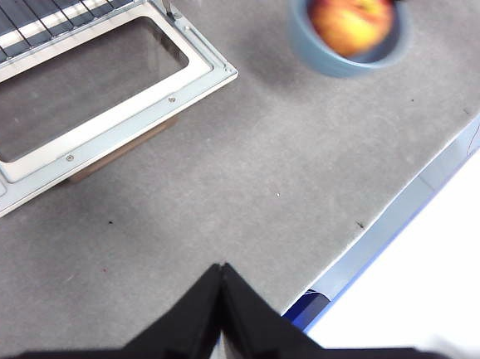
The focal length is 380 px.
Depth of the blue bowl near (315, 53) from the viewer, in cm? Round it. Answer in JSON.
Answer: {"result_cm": 38}
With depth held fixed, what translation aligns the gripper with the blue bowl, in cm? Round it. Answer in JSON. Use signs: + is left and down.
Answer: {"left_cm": -9, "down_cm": -8}
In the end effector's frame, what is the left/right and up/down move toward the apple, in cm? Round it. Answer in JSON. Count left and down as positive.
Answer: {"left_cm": -13, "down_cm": -10}
